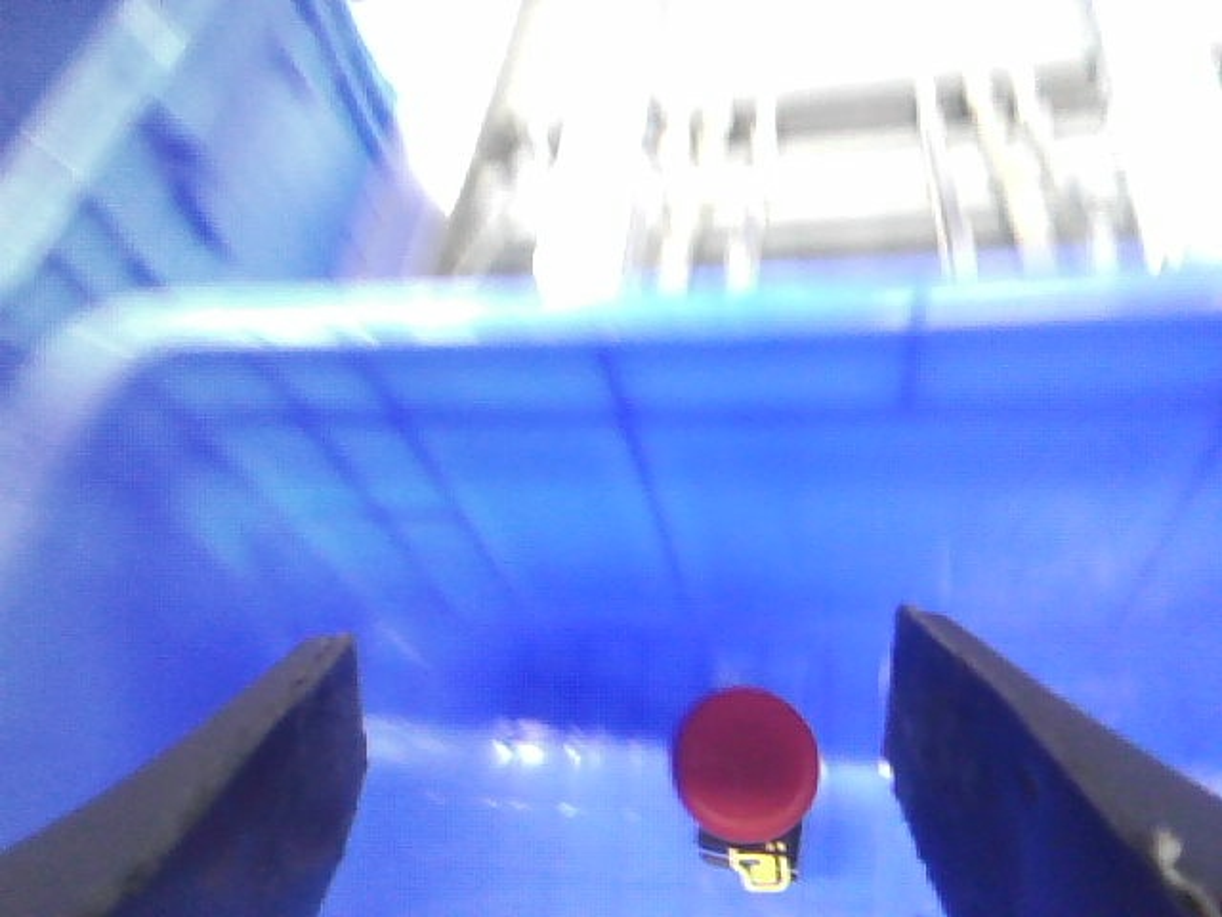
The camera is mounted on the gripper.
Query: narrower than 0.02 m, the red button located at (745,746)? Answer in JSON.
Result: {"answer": false}
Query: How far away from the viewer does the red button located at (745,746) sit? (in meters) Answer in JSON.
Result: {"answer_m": 0.247}
